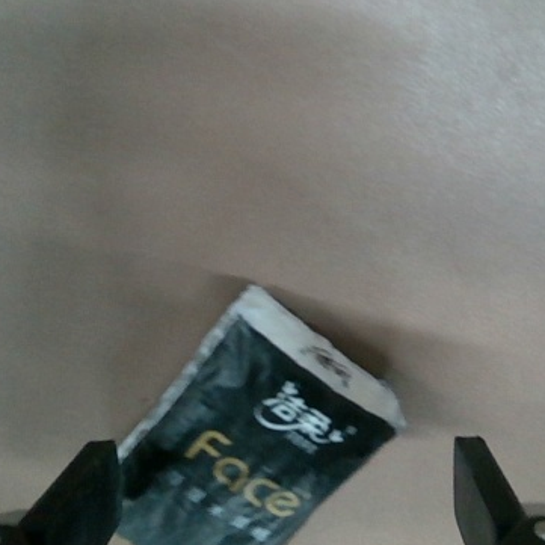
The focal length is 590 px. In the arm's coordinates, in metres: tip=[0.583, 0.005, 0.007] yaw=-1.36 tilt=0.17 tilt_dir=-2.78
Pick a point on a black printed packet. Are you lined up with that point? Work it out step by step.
Black printed packet: pixel (261, 468)
Going straight down, the gripper lands at: (286, 450)
Offset right in the image: about -0.006 m
Offset up in the image: about 0.005 m (as if seen from straight overhead; perspective puts the point's pixel below the landing spot)
Image right, in the arm's axes = (cos(yaw), sin(yaw)) = (cos(-1.36), sin(-1.36)) = (0.209, -0.978)
Image up, in the arm's axes = (-sin(yaw), cos(yaw)) = (0.978, 0.209)
Move = offset right * image right + offset up * image up = -0.006 * (0.209, -0.978) + 0.005 * (0.978, 0.209) = (0.004, 0.007) m
New position = tip + move = (0.583, 0.005) + (0.004, 0.007) = (0.587, 0.012) m
Distance to move = sqrt(0.004^2 + 0.007^2) = 0.008 m
Lined up (within 0.02 m)? 0.008 < 0.02, so yes
